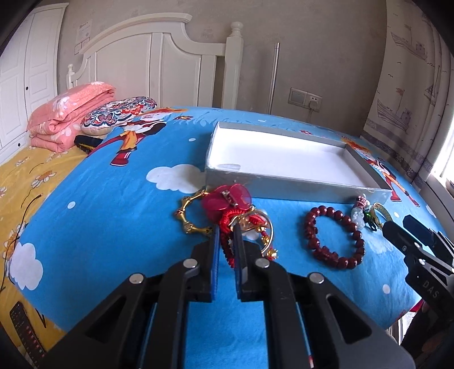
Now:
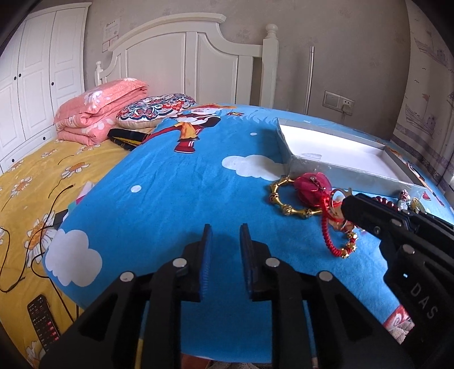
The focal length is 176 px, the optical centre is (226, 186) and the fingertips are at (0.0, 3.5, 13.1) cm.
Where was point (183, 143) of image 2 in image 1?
[121, 154]
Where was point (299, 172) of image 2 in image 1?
[216, 184]
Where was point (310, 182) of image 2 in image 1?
[220, 198]
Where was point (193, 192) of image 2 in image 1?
[112, 208]
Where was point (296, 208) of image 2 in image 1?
[198, 226]
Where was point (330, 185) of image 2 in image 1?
[250, 199]
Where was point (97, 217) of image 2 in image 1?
[41, 232]
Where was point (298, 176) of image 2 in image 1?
[213, 189]
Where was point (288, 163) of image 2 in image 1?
[206, 175]
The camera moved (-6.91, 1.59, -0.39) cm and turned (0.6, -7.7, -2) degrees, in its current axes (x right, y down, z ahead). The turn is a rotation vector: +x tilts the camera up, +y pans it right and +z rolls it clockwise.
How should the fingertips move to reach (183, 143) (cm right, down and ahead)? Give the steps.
Match in image 1: (121, 154)
Lens distortion: too large to triangulate
Estimated depth ≈ 27.7 cm
Right of the camera ≈ -7.0 cm
Down from the camera ≈ -7.2 cm
Offset = (right, down, depth) - fingertips = (-7.0, -7.2, 27.7) - (0.0, 3.5, 13.1) = (-7.0, -10.7, 14.6) cm
Between the fingers? no
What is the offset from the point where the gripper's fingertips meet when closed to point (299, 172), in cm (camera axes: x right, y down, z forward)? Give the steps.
Match in image 1: (216, 184)
Lens distortion: too large to triangulate
Estimated depth ≈ 18.7 cm
Right of the camera ≈ 8.3 cm
Down from the camera ≈ -1.7 cm
Offset = (right, down, depth) - fingertips = (8.3, -1.7, 18.7) - (0.0, 3.5, 13.1) = (8.3, -5.2, 5.6) cm
Between the fingers? no
